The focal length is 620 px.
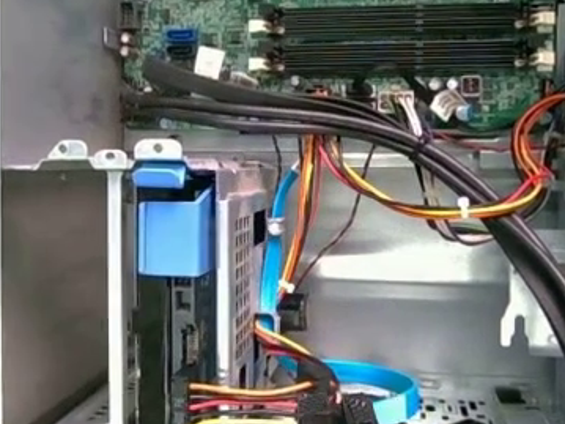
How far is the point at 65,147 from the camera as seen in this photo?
227mm

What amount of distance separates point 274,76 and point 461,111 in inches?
4.14

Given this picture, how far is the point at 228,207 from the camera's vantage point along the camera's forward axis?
0.766ft

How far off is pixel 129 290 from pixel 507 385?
23.4cm

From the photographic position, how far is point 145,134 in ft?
1.23

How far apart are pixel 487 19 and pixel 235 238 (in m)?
0.19

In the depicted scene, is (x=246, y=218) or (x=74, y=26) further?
(x=74, y=26)

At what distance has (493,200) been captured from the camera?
264mm

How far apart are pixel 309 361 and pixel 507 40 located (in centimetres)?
20.2

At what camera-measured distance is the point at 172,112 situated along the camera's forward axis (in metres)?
0.30

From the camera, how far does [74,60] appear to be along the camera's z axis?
32.0cm

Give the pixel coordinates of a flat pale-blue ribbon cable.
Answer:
(398,405)

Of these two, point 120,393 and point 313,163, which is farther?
point 313,163

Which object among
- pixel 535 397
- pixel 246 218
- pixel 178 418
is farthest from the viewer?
pixel 535 397

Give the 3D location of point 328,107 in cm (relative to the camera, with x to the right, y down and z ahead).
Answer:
(2.1, -4.9, 28.8)

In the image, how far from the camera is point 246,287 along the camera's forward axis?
0.27m

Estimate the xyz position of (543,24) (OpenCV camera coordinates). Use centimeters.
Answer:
(13.5, -9.7, 31.2)

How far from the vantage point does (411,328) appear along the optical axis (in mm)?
367
